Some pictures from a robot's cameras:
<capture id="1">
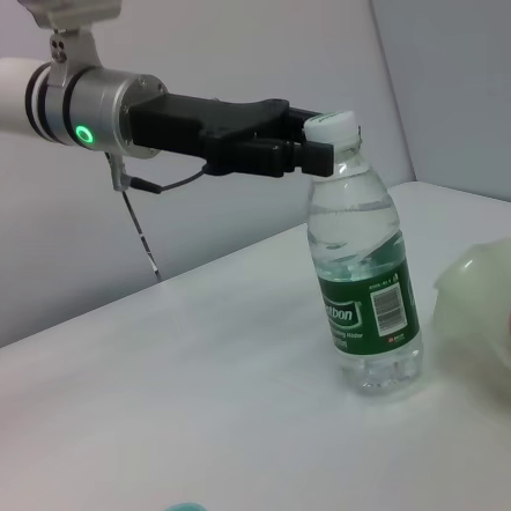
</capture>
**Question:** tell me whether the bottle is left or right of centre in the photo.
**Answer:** right

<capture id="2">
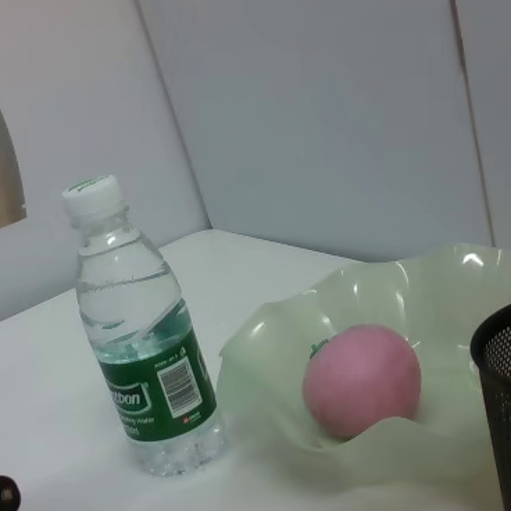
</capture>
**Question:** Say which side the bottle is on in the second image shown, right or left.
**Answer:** left

